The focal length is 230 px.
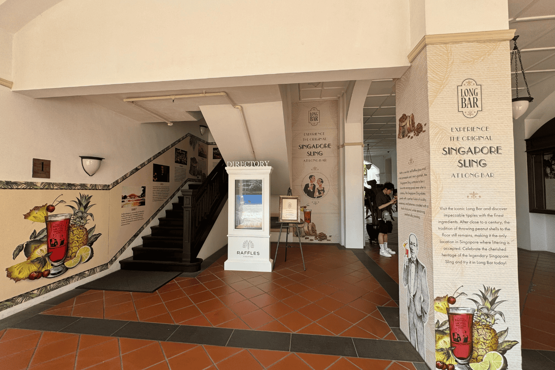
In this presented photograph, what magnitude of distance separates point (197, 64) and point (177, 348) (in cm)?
279

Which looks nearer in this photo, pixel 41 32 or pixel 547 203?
pixel 41 32

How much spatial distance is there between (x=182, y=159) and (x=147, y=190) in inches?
64.2

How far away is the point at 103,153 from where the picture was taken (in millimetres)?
3969

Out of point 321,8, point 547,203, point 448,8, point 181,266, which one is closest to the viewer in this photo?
point 448,8

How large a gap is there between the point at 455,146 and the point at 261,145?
10.9 feet

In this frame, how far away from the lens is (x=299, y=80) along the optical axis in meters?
2.55

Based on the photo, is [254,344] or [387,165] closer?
[254,344]

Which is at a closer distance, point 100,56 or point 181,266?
point 100,56

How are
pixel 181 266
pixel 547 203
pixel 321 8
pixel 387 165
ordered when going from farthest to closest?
pixel 387 165 > pixel 547 203 > pixel 181 266 > pixel 321 8

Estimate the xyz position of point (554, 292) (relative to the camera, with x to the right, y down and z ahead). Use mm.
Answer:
(3935, 1522, 3285)

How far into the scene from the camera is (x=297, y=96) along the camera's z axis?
6.11 m

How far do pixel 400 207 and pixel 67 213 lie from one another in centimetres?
446

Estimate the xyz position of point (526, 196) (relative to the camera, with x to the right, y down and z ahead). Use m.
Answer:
(6.21, 0.28, 5.76)

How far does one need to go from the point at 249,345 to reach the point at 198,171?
5.99 metres

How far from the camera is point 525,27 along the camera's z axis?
3234 mm

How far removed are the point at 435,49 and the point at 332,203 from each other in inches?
189

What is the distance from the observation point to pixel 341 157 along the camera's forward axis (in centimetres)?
611

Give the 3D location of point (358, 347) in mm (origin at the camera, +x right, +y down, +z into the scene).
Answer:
(744, 1491, 2125)

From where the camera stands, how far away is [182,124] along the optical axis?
21.0ft

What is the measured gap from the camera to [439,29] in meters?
1.91

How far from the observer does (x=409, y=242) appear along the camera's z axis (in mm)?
2225

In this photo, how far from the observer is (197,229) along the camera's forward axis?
466 centimetres
